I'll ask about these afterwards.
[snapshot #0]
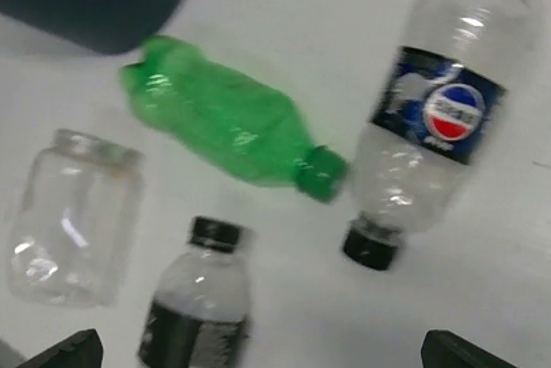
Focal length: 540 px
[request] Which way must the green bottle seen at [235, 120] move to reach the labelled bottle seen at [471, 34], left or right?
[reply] right
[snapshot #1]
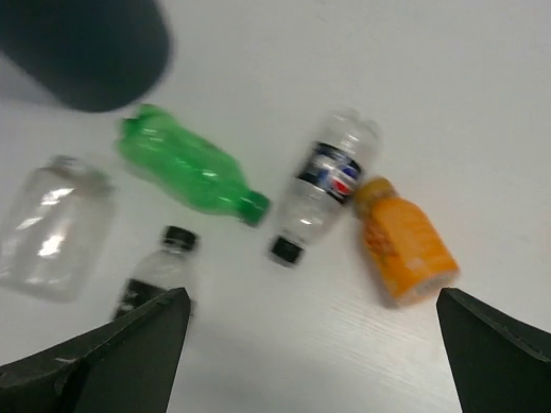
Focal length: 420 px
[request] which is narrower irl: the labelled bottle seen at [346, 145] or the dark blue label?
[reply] the dark blue label
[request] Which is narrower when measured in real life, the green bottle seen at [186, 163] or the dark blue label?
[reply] the dark blue label
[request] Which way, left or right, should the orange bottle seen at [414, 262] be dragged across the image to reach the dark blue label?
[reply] left
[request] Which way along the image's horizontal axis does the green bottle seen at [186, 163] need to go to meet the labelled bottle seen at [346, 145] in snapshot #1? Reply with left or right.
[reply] right
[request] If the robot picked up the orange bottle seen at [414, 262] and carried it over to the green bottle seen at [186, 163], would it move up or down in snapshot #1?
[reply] up
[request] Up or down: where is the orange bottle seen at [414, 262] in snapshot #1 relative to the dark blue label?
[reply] down
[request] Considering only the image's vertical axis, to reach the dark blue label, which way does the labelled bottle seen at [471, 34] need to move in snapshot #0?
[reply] down
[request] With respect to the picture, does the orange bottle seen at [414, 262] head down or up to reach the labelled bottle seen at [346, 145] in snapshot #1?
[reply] up
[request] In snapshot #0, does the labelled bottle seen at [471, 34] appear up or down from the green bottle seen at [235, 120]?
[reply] up
